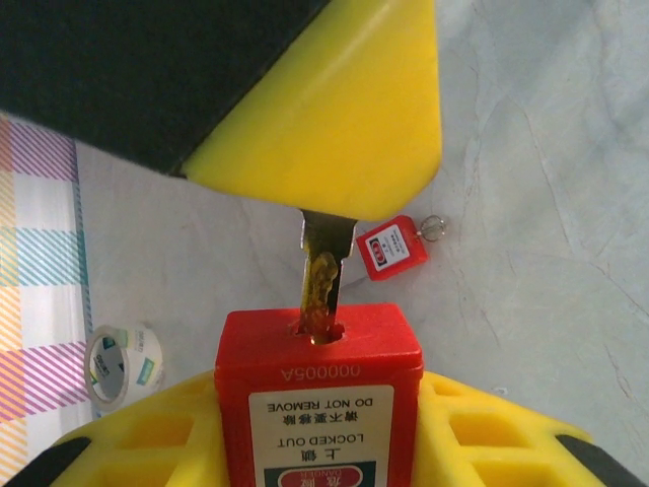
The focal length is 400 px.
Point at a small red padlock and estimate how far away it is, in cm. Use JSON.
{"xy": [390, 249], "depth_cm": 31.0}
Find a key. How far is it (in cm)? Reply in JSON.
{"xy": [328, 233], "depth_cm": 7.2}
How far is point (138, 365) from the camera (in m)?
0.46
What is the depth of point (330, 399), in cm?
7.2
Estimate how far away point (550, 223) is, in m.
0.27
